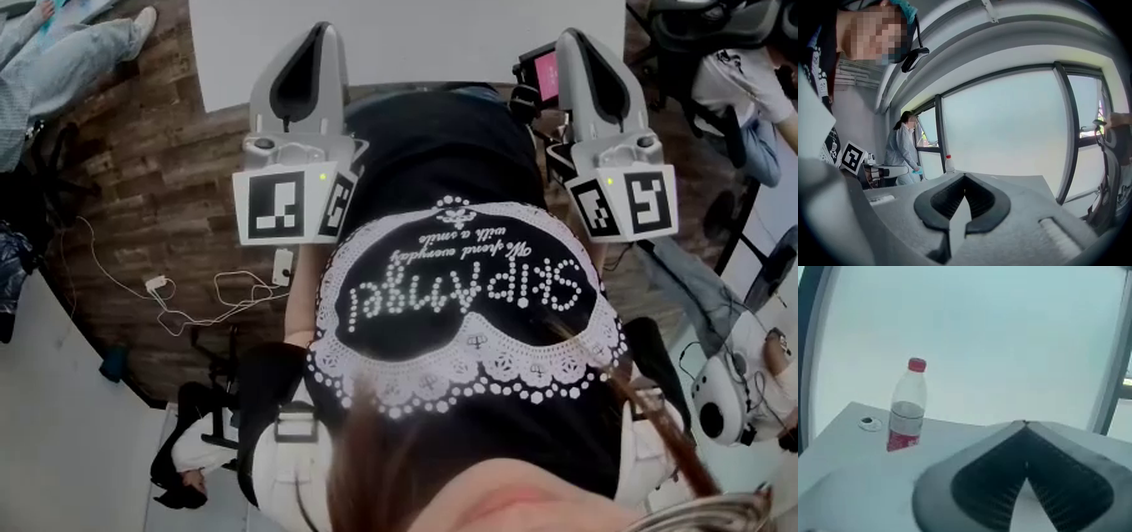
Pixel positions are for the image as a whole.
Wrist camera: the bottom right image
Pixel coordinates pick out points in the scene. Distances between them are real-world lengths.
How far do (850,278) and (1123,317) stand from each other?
1547 millimetres

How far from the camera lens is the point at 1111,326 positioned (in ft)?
3.093

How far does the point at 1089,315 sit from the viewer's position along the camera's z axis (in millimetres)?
902

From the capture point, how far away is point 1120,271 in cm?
79.5

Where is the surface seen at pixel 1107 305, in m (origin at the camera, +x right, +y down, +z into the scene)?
(0.861, -0.530, 0.884)

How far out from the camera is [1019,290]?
0.815 m

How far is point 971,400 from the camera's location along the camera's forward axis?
1.020 metres

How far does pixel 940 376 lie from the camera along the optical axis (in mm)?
956

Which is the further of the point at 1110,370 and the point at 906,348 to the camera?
the point at 1110,370

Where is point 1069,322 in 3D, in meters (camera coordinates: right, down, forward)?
(0.557, -0.397, 0.905)

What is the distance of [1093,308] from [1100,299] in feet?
0.267

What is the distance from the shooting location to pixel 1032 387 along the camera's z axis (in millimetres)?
1033

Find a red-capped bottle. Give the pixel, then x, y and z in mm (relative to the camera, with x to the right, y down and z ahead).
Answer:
(907,405), at (-102, 14, 376)

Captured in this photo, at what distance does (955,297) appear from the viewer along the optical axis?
0.813 metres

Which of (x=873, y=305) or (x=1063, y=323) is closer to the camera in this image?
(x=873, y=305)

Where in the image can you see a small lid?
[866,422]

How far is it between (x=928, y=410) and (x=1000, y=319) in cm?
56.0

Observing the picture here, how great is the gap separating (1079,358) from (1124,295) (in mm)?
565

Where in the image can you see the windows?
(989,297)
